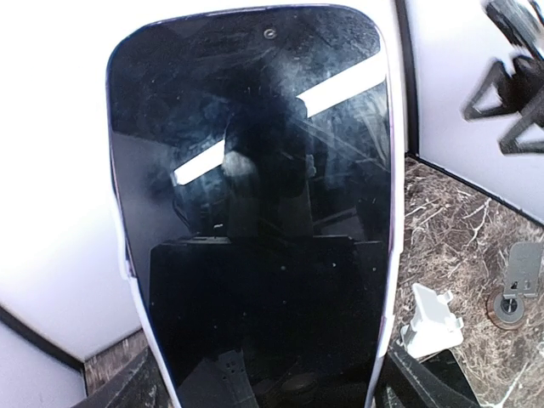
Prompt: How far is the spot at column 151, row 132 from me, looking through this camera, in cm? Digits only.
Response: 6.8

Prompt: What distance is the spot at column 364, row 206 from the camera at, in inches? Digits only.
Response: 2.8

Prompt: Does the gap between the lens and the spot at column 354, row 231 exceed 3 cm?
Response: yep

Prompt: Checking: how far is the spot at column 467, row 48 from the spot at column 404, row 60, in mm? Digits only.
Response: 198

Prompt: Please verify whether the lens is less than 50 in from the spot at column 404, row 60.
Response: yep

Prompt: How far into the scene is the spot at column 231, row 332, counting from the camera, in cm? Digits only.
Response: 8.0

